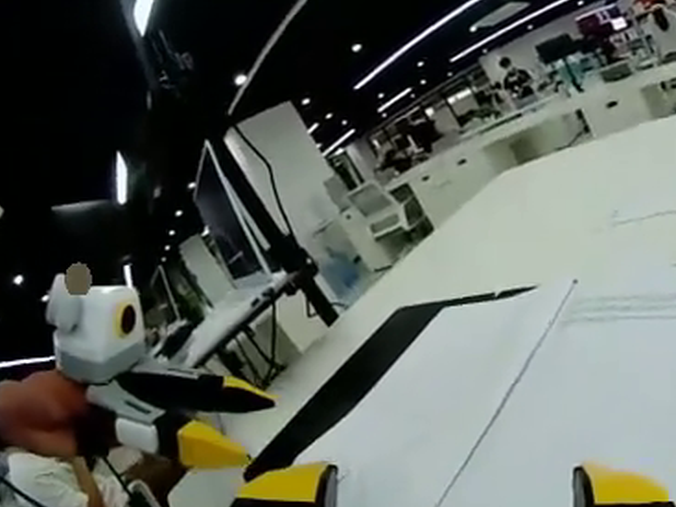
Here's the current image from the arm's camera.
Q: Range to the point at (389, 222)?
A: 3408 mm
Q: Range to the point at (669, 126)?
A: 589 mm
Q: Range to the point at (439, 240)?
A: 784 mm
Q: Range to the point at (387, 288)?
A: 699 mm
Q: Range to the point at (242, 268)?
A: 726 mm
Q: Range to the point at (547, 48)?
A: 4563 mm
